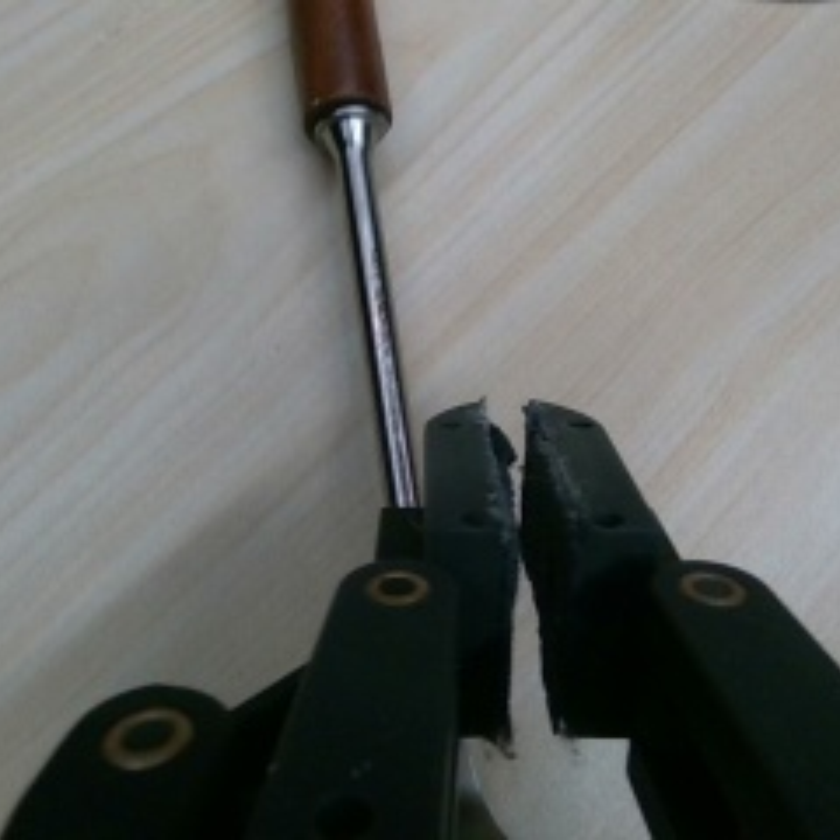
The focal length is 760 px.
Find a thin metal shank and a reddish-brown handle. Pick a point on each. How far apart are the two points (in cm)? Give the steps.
Thin metal shank: at (351, 131), depth ~ 14.4 cm
Reddish-brown handle: at (341, 71), depth ~ 14.4 cm
Gap in the image plane ~ 1.1 cm
Depth gap = 14.4 - 14.4 = 0.0 cm
Distance = sqrt(gap in the image plane**2 + depth gap**2) = sqrt(1.1**2 + 0.0**2) = 1.1 cm
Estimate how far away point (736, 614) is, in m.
0.068
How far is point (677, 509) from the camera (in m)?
0.146
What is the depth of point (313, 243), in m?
0.151
